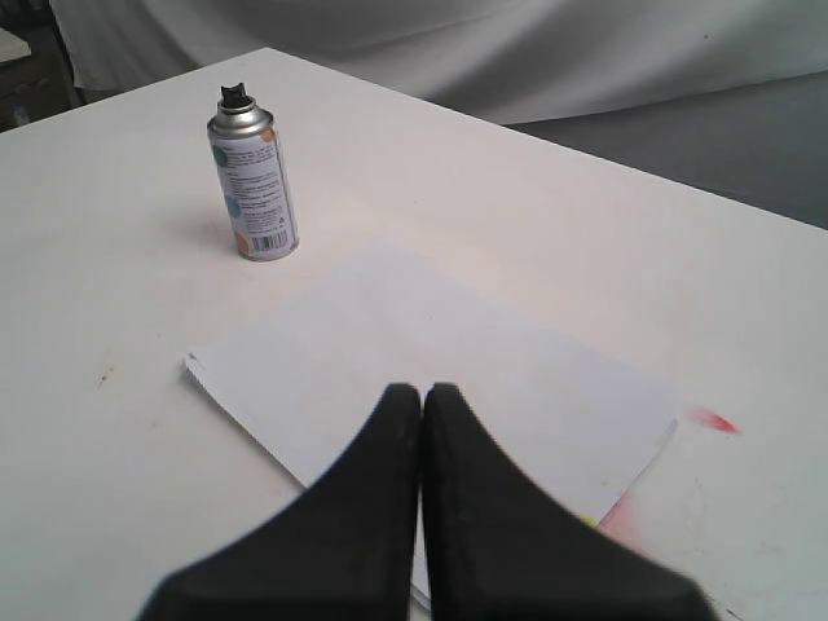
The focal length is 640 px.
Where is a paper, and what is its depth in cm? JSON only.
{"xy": [578, 419], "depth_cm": 44.1}
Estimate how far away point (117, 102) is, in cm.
93.0
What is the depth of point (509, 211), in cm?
66.4
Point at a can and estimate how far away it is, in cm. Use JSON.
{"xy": [242, 135], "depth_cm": 53.3}
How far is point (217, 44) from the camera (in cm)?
167.7
